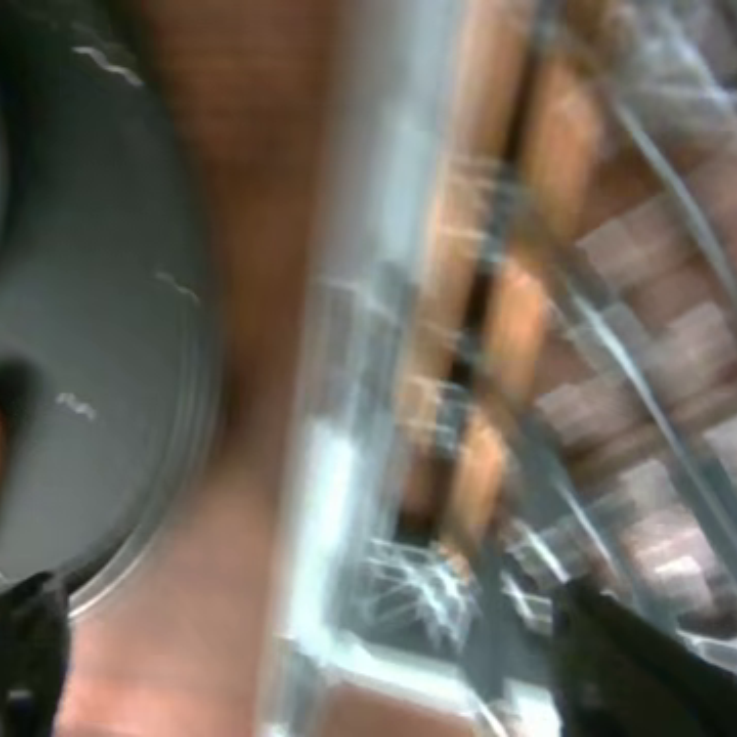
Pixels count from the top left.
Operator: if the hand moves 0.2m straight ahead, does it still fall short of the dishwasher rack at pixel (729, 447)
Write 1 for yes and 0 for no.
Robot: 0
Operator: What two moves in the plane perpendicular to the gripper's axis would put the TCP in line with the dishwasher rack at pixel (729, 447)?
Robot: right by 0.147m and down by 0.048m
